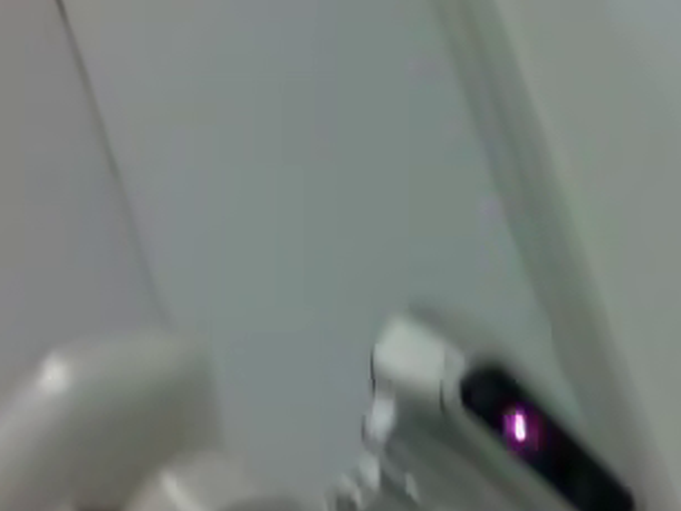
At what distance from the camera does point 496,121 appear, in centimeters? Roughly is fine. 128 centimeters or so.
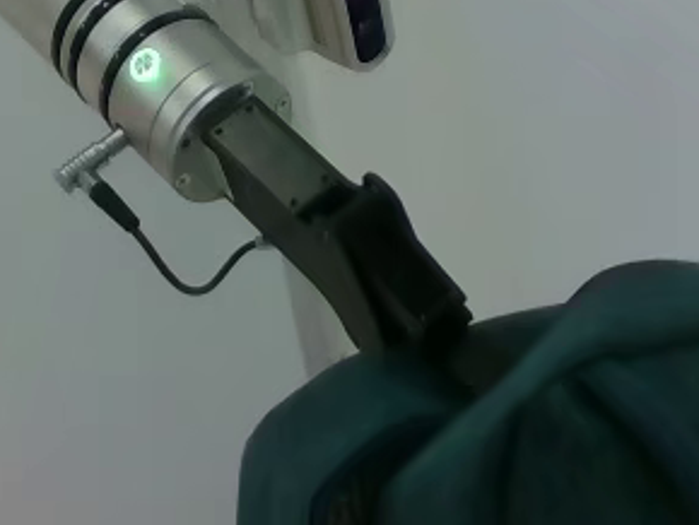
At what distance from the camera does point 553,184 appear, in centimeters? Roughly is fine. 94 centimeters or so.
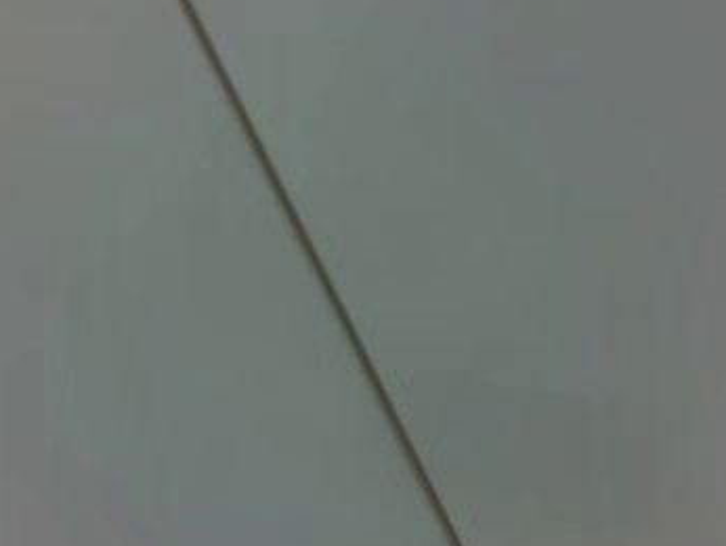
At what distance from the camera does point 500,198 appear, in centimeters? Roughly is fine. 39 centimeters or so.
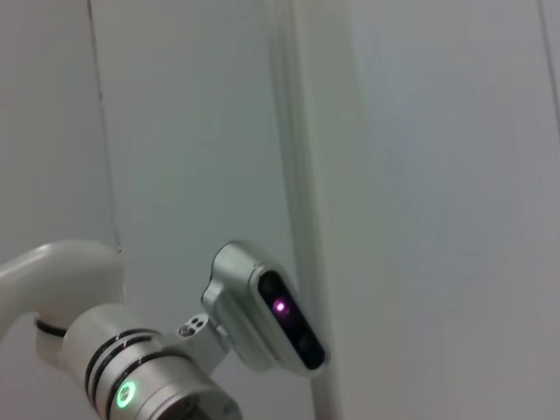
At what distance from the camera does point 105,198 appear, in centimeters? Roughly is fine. 130 centimeters or so.
